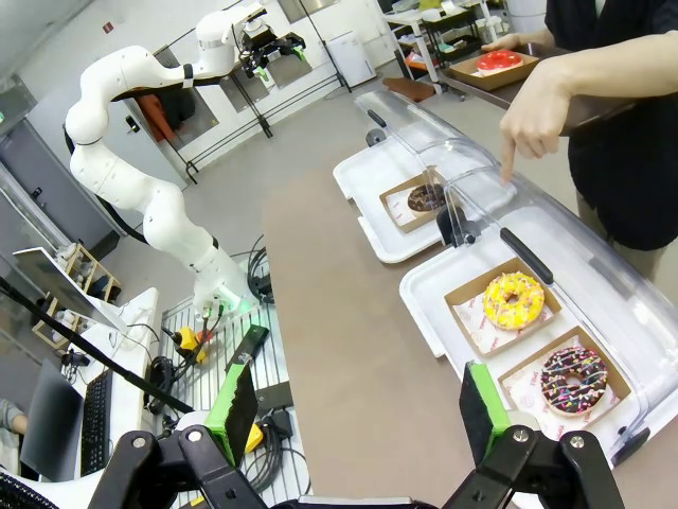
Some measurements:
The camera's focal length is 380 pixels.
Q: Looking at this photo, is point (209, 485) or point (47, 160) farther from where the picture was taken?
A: Point (47, 160)
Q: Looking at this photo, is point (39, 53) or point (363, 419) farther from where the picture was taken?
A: Point (39, 53)
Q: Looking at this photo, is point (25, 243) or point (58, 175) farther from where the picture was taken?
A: Point (58, 175)
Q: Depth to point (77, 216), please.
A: 3.75 m
